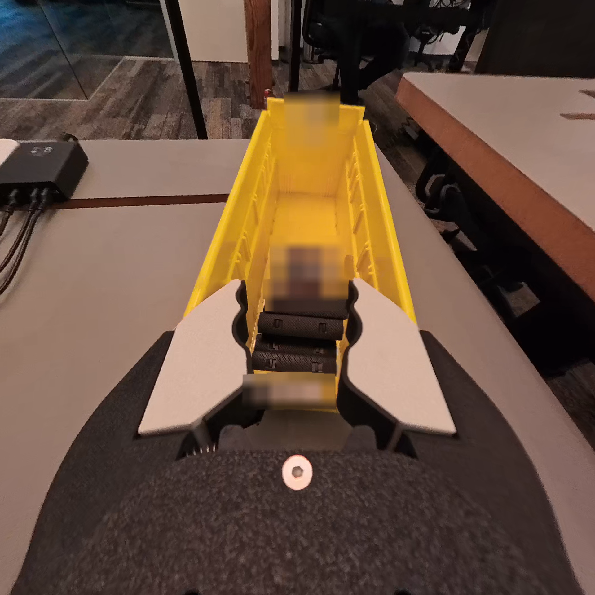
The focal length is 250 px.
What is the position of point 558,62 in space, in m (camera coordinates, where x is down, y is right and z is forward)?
(-0.624, 0.695, 0.664)

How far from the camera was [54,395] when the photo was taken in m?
0.182

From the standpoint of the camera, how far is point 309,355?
6.15 inches

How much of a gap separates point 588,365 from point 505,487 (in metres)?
1.452

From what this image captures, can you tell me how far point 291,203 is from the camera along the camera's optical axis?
32.9cm

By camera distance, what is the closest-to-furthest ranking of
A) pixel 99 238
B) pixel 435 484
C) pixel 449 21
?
pixel 435 484
pixel 99 238
pixel 449 21

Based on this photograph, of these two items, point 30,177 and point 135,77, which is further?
point 135,77

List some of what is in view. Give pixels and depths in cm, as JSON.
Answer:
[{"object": "long yellow bin", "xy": [231, 225], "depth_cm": 15.8}, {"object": "black power hub", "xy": [41, 167], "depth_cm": 29.9}]

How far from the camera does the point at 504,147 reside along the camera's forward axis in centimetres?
24.9

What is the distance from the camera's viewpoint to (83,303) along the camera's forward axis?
0.227m

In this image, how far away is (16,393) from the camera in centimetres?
18.2

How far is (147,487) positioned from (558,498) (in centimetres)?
25.2

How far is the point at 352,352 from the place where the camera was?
8.2 cm

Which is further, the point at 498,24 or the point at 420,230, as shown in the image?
the point at 498,24

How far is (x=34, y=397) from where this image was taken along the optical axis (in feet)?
0.592

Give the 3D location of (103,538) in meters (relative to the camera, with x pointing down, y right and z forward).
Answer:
(0.040, -0.032, 0.041)

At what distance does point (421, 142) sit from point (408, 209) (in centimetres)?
206.8

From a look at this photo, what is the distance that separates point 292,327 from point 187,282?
0.472 feet
